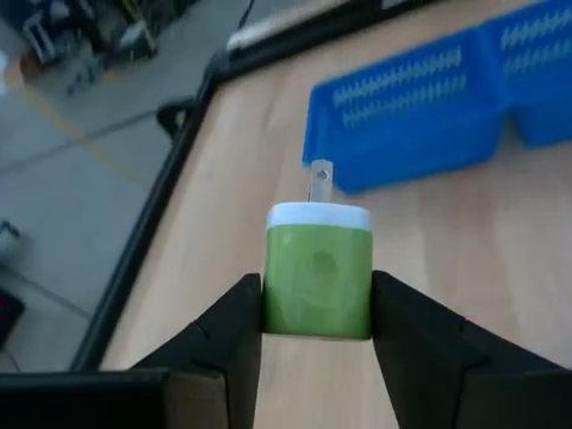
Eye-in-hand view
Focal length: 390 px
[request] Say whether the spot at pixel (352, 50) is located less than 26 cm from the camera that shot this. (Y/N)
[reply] N
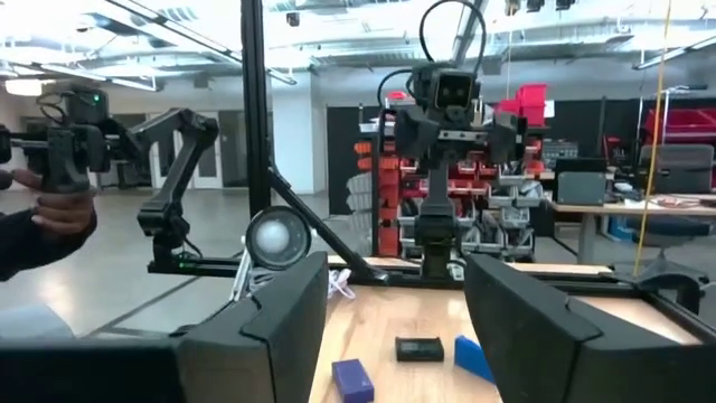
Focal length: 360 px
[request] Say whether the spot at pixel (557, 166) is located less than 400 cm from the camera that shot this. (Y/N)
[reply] Y
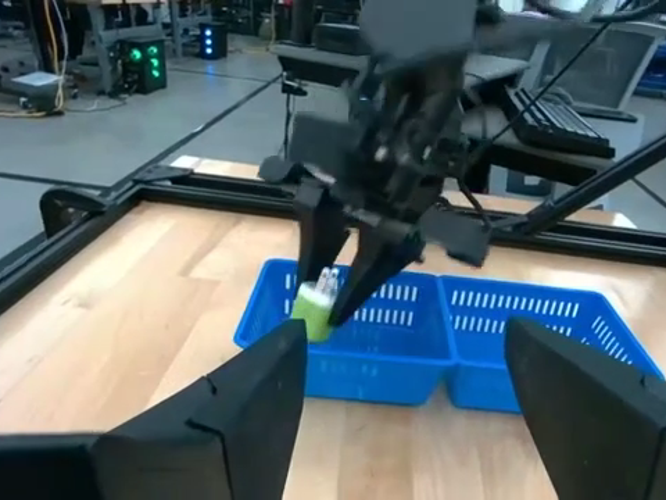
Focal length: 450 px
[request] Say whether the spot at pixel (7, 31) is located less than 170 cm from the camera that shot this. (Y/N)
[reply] N
